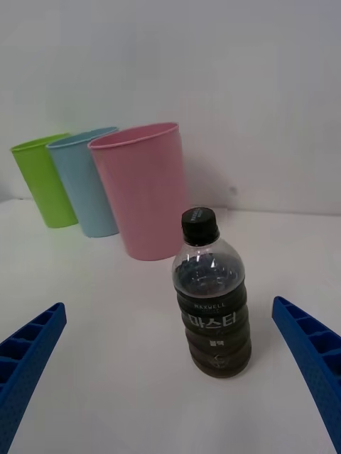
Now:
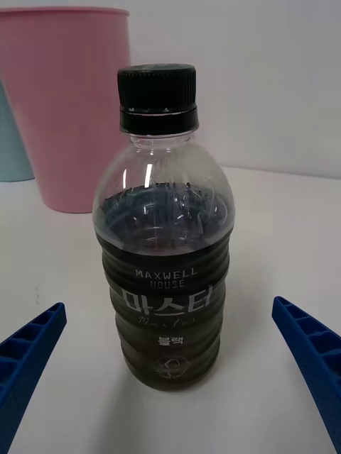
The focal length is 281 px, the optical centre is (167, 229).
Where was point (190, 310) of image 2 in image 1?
[224, 325]
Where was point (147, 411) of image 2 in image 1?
[206, 388]
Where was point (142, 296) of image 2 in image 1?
[198, 318]
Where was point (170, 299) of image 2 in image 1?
[213, 319]
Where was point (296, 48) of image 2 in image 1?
[310, 123]
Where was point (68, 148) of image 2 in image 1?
[145, 217]
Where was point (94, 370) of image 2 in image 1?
[173, 365]
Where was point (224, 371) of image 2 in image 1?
[255, 367]
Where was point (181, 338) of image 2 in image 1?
[222, 341]
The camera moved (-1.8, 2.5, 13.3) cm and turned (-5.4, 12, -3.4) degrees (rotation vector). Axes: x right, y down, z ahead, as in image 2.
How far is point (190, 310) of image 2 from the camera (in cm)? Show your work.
Same point in image 1: (224, 325)
Lens distortion: small
Corrected for the turn = (224, 325) rotated by (5.4, -12, 3.4) degrees = (159, 296)
Shift in x = 159 - 190 = -31 px
Pixels from centre = 159 - 167 = -8 px
Depth = (focal length · move right - pixels from centre · move ahead) / shift = (281 · (-1.8) - (-8) · 13.3) / (-31) = (-505.8 - (-106.4)) / (-31) = -399.4 / (-31) = 12.9 cm
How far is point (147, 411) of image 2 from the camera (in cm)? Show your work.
Same point in image 1: (206, 388)
Lens distortion: too large to triangulate
Depth ≈ 17.1 cm
